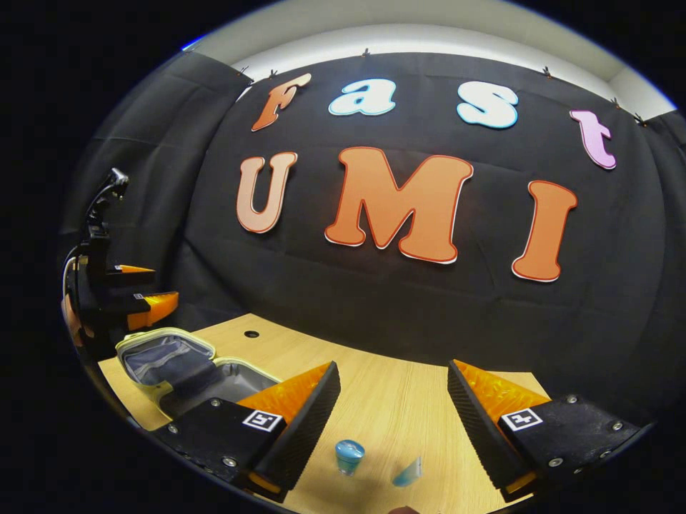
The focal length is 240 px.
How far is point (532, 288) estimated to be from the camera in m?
0.437

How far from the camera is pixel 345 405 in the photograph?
432mm

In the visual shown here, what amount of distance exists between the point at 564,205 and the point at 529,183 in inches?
4.80

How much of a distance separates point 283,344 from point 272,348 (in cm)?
4.6

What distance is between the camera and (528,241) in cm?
42.9

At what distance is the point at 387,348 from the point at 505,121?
33.64 inches

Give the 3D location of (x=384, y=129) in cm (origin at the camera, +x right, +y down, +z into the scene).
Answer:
(9.7, -41.5, 55.7)

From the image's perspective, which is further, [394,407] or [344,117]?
[344,117]

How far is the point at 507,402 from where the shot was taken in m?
0.066

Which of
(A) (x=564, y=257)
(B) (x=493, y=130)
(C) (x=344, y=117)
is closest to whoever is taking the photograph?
(A) (x=564, y=257)

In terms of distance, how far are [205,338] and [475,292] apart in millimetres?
838

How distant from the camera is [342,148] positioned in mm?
610

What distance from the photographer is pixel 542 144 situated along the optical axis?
369mm

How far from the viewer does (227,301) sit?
88.5cm

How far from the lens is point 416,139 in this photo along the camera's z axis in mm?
522

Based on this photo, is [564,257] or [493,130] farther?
[493,130]

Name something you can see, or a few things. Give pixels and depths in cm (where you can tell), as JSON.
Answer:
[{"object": "bottle", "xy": [349, 455]}, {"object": "opened suitcase", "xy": [178, 368]}, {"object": "table", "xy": [389, 410], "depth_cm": 41.4}]

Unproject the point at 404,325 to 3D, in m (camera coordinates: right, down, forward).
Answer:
(0.169, 0.220, 0.607)
